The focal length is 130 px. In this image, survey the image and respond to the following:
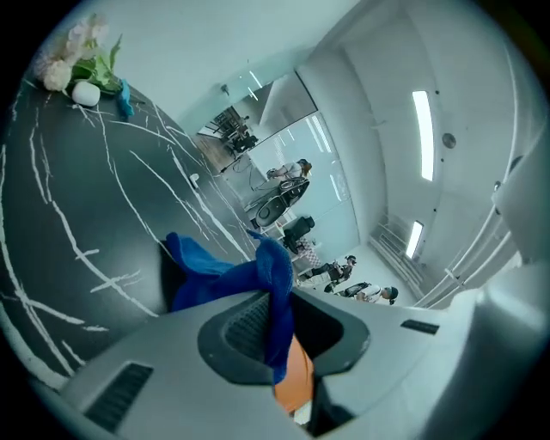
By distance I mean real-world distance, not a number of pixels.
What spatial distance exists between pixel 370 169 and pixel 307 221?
6.880 feet

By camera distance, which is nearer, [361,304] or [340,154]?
[361,304]

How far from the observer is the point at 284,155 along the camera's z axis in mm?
2509

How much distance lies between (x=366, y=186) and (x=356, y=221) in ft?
3.66

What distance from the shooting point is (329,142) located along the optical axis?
2.42 m

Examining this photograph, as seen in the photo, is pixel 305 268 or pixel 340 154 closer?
pixel 340 154

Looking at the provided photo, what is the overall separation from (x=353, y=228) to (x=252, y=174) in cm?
338.1

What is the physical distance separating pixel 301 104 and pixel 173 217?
3289 millimetres

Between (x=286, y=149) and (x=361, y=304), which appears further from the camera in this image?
(x=286, y=149)

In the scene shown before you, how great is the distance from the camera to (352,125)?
2118 mm

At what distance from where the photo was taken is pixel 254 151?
93.51 inches

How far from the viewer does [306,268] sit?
12.195ft

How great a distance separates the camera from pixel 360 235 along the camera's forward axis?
392.2 centimetres

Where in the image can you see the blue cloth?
(228, 279)

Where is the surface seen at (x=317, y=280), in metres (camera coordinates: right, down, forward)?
(1.047, 1.503, 3.119)

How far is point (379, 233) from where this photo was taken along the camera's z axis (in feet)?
12.52

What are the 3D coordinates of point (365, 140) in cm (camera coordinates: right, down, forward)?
(198.2, -184.3, 228.8)

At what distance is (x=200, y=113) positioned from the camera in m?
1.41
